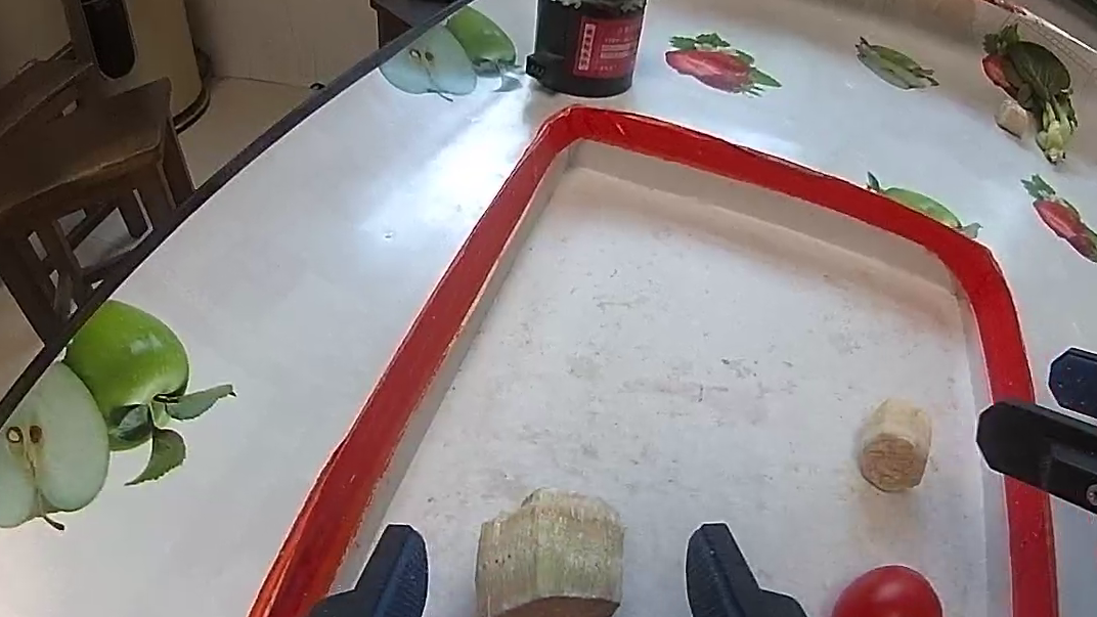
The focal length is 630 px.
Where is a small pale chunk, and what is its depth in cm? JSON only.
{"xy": [896, 445], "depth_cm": 17.2}
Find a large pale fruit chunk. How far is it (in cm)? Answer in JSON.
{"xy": [552, 578], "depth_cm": 12.9}
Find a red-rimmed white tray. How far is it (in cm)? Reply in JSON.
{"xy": [424, 341], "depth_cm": 17.5}
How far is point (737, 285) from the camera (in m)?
0.234
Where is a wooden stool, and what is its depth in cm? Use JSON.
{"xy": [66, 167], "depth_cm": 72.0}
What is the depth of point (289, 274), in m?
0.213
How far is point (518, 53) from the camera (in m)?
0.328
